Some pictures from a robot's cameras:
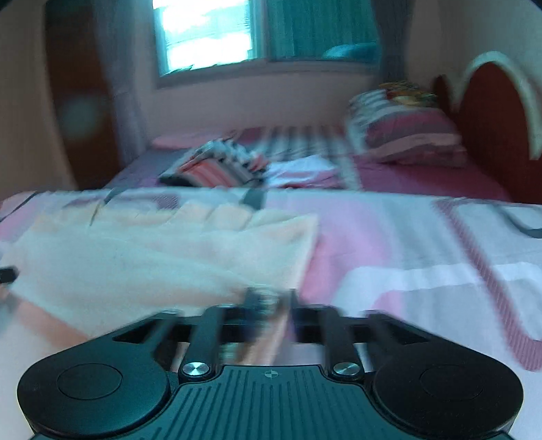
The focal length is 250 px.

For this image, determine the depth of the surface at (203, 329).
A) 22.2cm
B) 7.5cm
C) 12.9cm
B

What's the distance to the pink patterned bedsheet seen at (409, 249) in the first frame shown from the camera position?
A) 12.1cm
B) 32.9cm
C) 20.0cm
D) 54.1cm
C

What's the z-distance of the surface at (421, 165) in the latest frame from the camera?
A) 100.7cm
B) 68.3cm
A

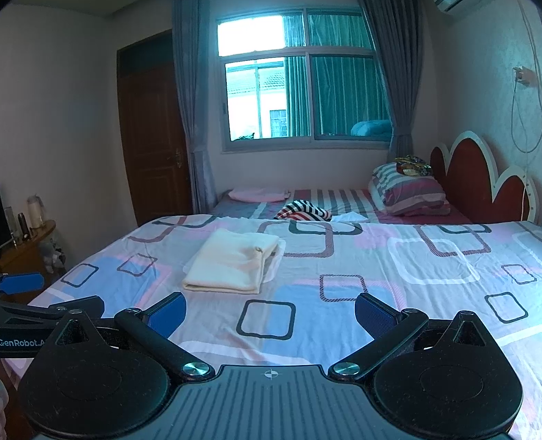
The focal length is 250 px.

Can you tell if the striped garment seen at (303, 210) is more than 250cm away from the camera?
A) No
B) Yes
A

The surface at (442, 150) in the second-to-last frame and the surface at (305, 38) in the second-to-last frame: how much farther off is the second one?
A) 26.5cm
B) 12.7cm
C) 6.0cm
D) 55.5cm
D

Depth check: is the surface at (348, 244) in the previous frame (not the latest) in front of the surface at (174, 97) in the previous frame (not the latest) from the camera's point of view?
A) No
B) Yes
B

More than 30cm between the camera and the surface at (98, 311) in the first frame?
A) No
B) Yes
A

